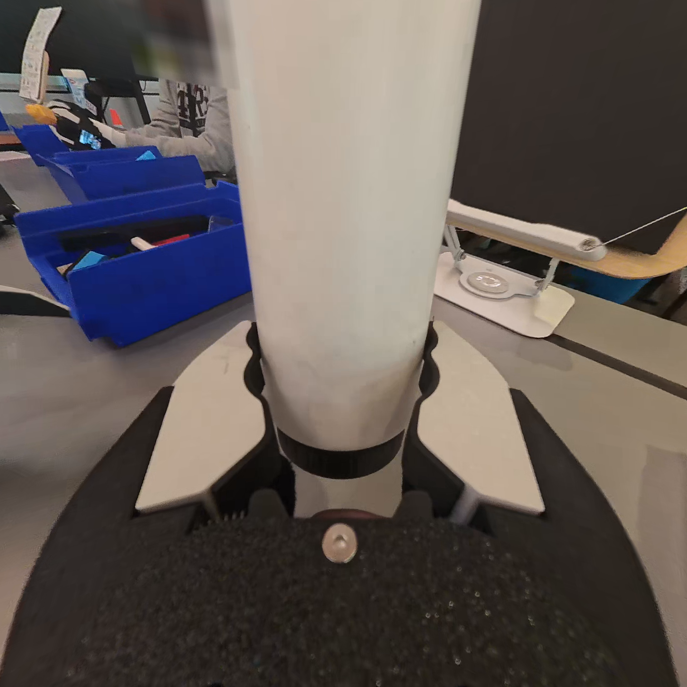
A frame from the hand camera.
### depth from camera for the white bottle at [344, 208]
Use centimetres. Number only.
7.5

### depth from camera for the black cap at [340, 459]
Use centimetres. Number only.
12.1

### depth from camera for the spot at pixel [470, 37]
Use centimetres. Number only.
6.9

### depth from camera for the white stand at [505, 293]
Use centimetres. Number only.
44.1

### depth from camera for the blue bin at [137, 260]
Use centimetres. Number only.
29.3

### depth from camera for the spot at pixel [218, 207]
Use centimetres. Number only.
52.7

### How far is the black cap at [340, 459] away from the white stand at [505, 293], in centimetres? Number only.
42.5

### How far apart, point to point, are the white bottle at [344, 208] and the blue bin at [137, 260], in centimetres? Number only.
30.6

